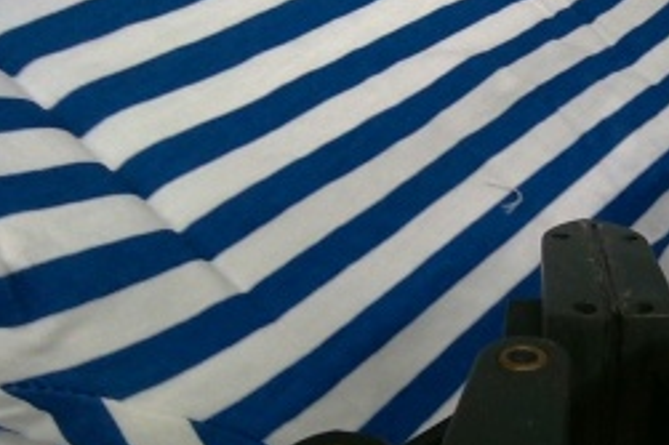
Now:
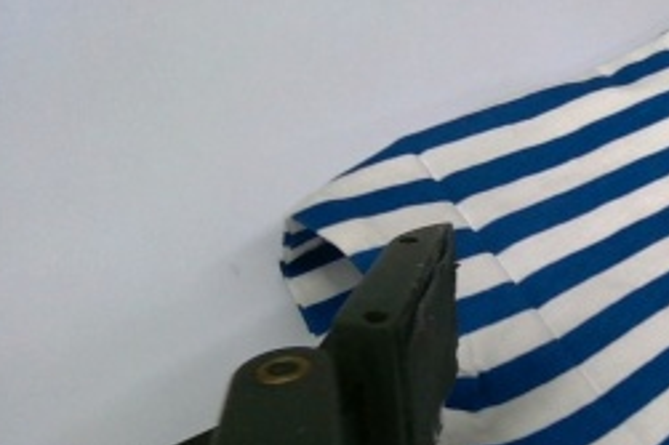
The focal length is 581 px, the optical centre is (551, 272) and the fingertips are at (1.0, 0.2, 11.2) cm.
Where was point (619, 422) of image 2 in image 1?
[269, 319]
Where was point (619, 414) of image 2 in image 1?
[269, 309]
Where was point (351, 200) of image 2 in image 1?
out of view
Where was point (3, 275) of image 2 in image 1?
out of view
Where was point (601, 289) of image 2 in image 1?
[246, 164]
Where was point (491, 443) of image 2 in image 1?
[56, 367]
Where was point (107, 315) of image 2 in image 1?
out of view
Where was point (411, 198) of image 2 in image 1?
out of view
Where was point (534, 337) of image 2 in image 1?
[126, 226]
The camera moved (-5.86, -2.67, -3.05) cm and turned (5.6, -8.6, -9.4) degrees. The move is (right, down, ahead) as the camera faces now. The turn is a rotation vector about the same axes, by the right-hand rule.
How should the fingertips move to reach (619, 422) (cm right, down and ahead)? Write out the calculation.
Match in image 1: (269, 319)
Lens distortion: small
Corrected for the turn = (269, 319) rotated by (-5.6, 8.6, 9.4) degrees = (360, 334)
Disparity in x = 360 - 619 = -259 px
Pixels from centre = 360 - 551 = -191 px
Depth = (focal length × move right - pixels from centre × move ahead) / disparity = (581 × (-5.86) - (-191) × (-3.05)) / (-259) = (-3404.66 - 582.55) / (-259) = -3987.21 / (-259) = 15.4 cm
Right of the camera = (x - centre x) × depth / focal length = (619 - 551) × 15.4 / 581 = 1.8 cm
Down from the camera = (y - centre y) × depth / focal length = (422 - 272) × 15.4 / 581 = 4.0 cm
Offset = (right, down, depth) - fingertips = (1.8, 4.0, 15.4) - (1.0, 0.2, 11.2) = (0.8, 3.8, 4.2) cm
Between the fingers? no
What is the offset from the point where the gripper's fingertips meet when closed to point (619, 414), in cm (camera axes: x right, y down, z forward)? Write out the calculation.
Match in image 1: (269, 309)
Lens distortion: small
Corrected for the turn = (269, 309) rotated by (-5.6, 8.6, 9.4) degrees = (362, 325)
Disparity in x = 362 - 619 = -257 px
Pixels from centre = 362 - 551 = -189 px
Depth = (focal length × move right - pixels from centre × move ahead) / disparity = (581 × (-5.86) - (-189) × (-3.05)) / (-257) = (-3404.66 - 576.45) / (-257) = -3981.11 / (-257) = 15.5 cm
Right of the camera = (x - centre x) × depth / focal length = (619 - 551) × 15.5 / 581 = 1.8 cm
Down from the camera = (y - centre y) × depth / focal length = (414 - 272) × 15.5 / 581 = 3.8 cm
Offset = (right, down, depth) - fingertips = (1.8, 3.8, 15.5) - (1.0, 0.2, 11.2) = (0.8, 3.6, 4.3) cm
Between the fingers? no
